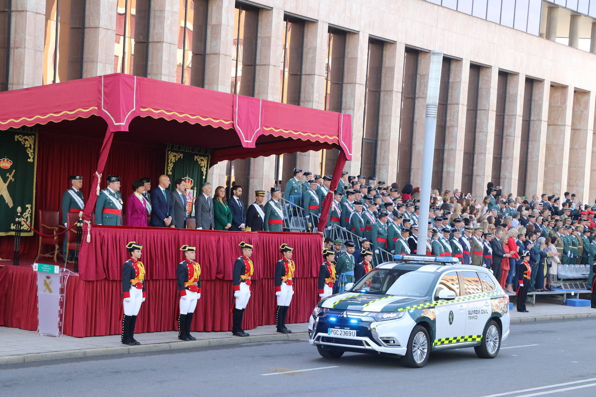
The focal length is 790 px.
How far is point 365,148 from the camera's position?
1398 inches

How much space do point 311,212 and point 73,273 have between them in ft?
28.7

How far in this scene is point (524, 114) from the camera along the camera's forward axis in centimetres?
4509

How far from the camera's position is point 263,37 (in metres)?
29.7

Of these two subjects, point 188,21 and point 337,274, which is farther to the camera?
point 188,21

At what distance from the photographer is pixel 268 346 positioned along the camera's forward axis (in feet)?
49.8

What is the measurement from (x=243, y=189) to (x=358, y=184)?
6.83 meters

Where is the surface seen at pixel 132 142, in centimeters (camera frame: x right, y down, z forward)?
(-406, -137, 1936)

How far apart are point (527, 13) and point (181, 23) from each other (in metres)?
23.6

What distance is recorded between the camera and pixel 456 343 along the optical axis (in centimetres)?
1393

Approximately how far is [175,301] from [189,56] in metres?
14.1

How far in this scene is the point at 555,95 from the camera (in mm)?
47062

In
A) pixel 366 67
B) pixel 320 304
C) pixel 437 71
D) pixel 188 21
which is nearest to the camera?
pixel 320 304

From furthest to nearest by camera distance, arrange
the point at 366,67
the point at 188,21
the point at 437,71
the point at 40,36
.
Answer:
the point at 366,67, the point at 188,21, the point at 40,36, the point at 437,71

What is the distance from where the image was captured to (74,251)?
1600 centimetres

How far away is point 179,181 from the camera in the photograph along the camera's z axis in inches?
657

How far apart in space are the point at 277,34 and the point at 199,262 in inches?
631

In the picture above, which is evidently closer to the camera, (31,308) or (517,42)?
(31,308)

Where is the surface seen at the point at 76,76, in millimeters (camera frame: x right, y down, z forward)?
(-6747, -3741, 24000)

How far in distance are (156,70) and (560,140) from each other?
29302 mm

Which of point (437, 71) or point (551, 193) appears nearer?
point (437, 71)

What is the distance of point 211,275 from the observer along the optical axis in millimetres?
15859

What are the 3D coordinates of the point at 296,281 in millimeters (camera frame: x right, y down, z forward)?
(-35, 1908, 18062)
